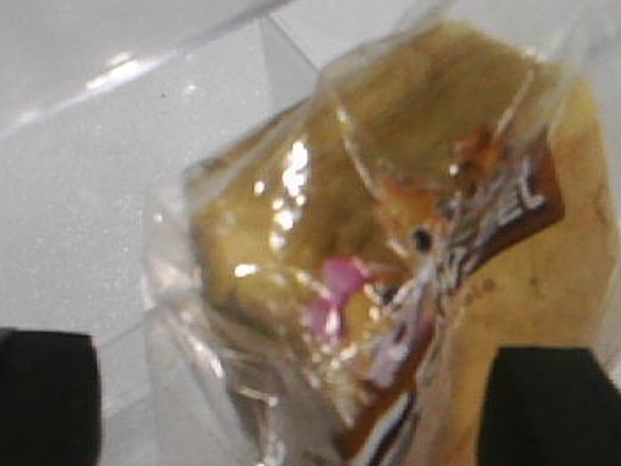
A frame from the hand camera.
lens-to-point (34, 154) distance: 328 mm
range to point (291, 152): 129 mm
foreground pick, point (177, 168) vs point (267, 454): point (267, 454)
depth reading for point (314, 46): 369 mm
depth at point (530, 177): 134 mm
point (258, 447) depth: 138 mm
